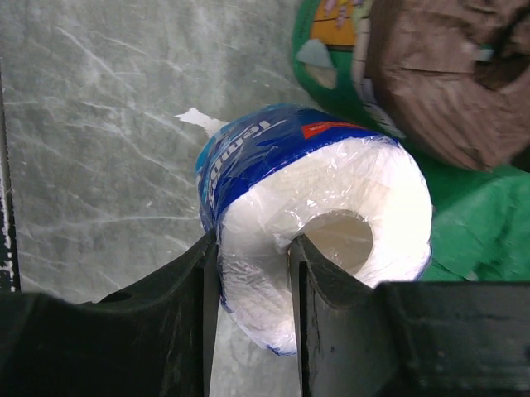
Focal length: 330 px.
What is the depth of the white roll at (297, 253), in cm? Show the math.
True size ≈ 9.9 cm
Endpoints: (223, 300), (422, 176)
Size in pixels = √((422 − 223)² + (300 − 176)²) = 234 px
Distance = focal length × true size ÷ size in pixels = 330 × 9.9 ÷ 234 = 14.0 cm
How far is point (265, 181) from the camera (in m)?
0.122
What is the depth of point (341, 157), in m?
0.125
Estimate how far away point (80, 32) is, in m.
0.192
